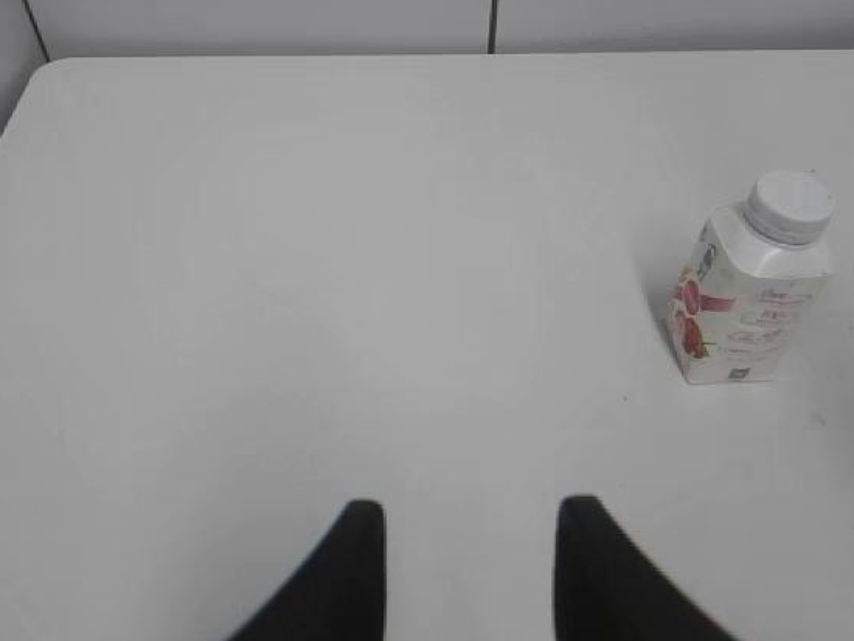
The gap from the gripper tips to the bottle is around 31 centimeters.
